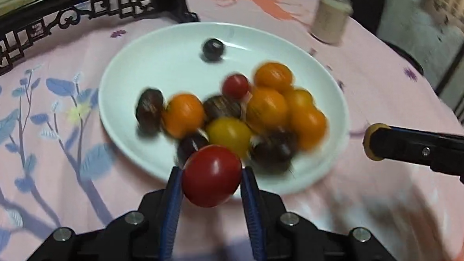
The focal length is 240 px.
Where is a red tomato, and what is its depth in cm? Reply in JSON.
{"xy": [211, 174], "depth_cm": 10.8}
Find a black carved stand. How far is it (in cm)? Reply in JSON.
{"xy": [69, 19], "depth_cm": 30.3}
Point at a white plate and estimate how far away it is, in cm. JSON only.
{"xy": [171, 47], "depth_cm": 30.2}
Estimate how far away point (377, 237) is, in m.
0.157
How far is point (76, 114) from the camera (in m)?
0.232
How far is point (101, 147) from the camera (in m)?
0.199
